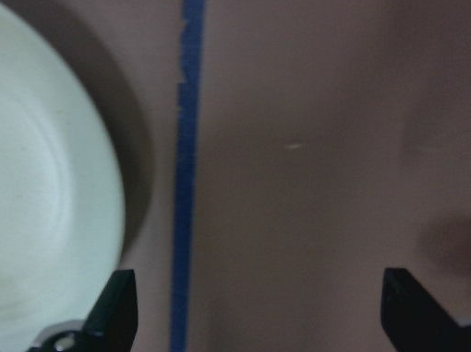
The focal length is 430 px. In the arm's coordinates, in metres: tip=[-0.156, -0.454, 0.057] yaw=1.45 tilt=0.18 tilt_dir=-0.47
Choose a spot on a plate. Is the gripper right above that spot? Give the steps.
Plate: at (23, 192)
Going straight down, the gripper lands at: (259, 213)
Offset right in the picture ≈ -0.116 m
Offset up in the picture ≈ 0.014 m
Picture right, in the arm's axes = (cos(yaw), sin(yaw)) = (cos(1.45), sin(1.45)) = (0.121, 0.993)
Picture up, in the arm's axes = (-sin(yaw), cos(yaw)) = (-0.993, 0.121)
Move = offset right × picture right + offset up × picture up = -0.116 × (0.121, 0.993) + 0.014 × (-0.993, 0.121) = (-0.028, -0.113) m
New position = tip + move = (-0.156, -0.454) + (-0.028, -0.113) = (-0.184, -0.567) m
Length of the move = √((-0.028)² + (-0.113)²) = 0.116 m
Lined up (within 0.02 m)? 0.116 ≥ 0.02, so no
